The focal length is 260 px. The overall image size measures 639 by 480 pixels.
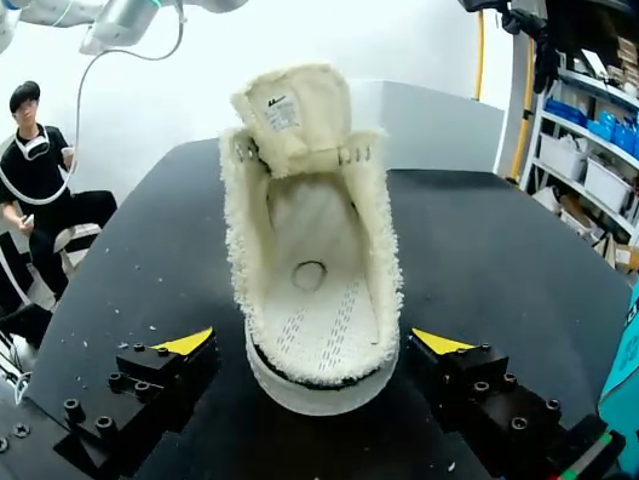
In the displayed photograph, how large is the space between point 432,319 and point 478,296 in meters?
0.050

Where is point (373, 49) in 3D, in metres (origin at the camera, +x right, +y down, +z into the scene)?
(0.337, -1.179, 1.236)

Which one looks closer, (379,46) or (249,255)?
(249,255)

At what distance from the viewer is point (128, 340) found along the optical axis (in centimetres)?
12.1

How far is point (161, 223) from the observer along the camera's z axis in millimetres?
239

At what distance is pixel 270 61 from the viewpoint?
1173mm

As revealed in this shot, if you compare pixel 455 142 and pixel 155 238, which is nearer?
pixel 155 238

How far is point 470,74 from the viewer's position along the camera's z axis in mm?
1388

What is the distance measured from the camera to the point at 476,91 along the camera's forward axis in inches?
40.87

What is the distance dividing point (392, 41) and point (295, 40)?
614 millimetres

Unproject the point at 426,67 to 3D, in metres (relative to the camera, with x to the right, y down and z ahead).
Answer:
(0.731, -1.175, 1.340)

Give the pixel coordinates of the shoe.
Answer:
(314, 262)

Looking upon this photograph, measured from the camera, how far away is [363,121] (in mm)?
393

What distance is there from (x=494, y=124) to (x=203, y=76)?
1.417 meters

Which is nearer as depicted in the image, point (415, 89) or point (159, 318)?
point (159, 318)

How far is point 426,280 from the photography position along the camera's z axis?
0.177 m

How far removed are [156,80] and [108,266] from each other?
147.0cm

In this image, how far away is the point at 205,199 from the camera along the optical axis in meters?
0.286
